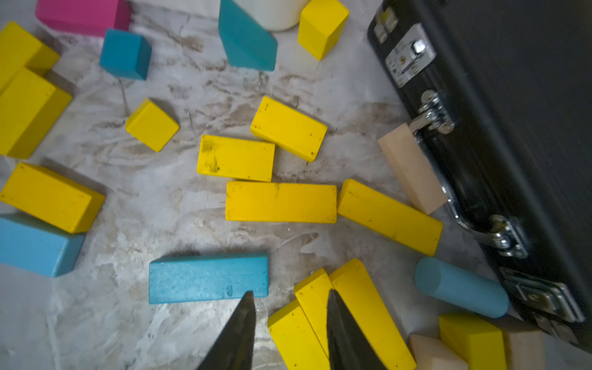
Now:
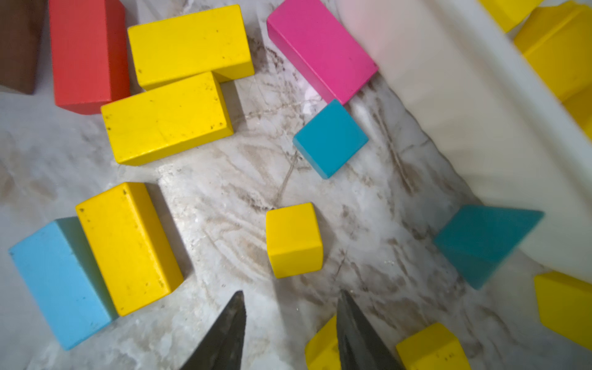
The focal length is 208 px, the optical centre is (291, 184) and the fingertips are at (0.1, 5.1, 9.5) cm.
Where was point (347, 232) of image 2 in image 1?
[180, 98]
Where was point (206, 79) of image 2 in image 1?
[24, 72]
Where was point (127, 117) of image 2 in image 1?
out of view
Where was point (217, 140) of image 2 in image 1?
[67, 107]
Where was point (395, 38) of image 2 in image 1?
out of view
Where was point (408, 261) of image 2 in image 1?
[225, 86]
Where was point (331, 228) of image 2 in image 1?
[170, 102]
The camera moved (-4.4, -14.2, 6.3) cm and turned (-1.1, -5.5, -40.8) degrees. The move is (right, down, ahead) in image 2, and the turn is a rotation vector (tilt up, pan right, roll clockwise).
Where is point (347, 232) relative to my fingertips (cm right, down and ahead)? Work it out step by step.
In image 1: (180, 98)
Lens distortion: small
With the camera's turn undone = (180, 98) rotated by (1.1, 5.5, 40.8) degrees = (283, 52)
Shift in y = 52 − 232 = -180 px
Pixels from centre = 52 − 184 = -132 px
Depth = (focal length × move down − pixels from centre × move ahead) ÷ shift = (208 × (-14.2) − (-132) × 6.3) ÷ (-180) = (-2953.6 − (-831.6)) ÷ (-180) = -2122 ÷ (-180) = 11.8 cm
Right of the camera = (x − centre x) × depth ÷ focal length = (347 − 291) × 11.8 ÷ 208 = 3.2 cm
Down from the camera = (y − centre y) × depth ÷ focal length = (232 − 184) × 11.8 ÷ 208 = 2.7 cm
Offset = (right, down, depth) − fingertips = (3.2, 2.7, 11.8) − (0.1, 5.1, 9.5) = (3.1, -2.4, 2.3) cm
Is that point where the fingertips would close? no
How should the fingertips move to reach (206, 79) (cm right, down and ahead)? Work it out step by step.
In image 1: (24, 72)
Lens distortion: small
With the camera's turn undone = (24, 72) rotated by (1.1, 5.5, 40.8) degrees = (190, -55)
Shift in y = -55 − 79 = -134 px
Pixels from centre = -55 − 184 = -239 px
Depth = (focal length × move down − pixels from centre × move ahead) ÷ shift = (208 × (-14.2) − (-239) × 6.3) ÷ (-134) = (-2953.6 − (-1505.7)) ÷ (-134) = -1447.9 ÷ (-134) = 10.8 cm
Right of the camera ≈ -4.4 cm
Down from the camera ≈ -5.0 cm
Offset = (right, down, depth) − fingertips = (-4.4, -5.0, 10.8) − (0.1, 5.1, 9.5) = (-4.5, -10.1, 1.3) cm
Is that point where the fingertips would close? no
